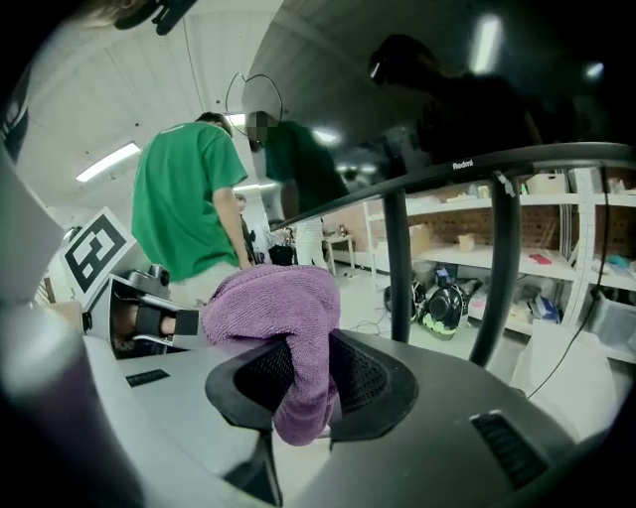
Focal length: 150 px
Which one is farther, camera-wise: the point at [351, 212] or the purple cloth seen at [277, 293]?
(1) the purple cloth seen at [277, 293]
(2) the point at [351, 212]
(2) the point at [351, 212]
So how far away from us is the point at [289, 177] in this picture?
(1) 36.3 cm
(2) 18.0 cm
(1) 36.3 cm
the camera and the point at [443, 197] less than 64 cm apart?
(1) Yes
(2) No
(2) No
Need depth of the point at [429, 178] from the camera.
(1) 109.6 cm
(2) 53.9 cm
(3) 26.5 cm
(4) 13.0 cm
(4) 13.0 cm
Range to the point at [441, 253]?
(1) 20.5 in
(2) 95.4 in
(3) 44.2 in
(3) 44.2 in
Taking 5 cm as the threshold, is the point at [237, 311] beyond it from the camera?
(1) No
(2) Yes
(2) Yes
